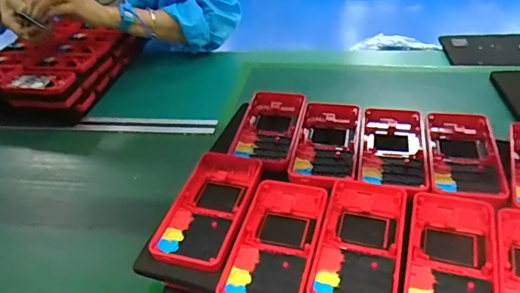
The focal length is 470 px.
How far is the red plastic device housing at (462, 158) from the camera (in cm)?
44.7
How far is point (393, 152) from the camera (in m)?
0.446
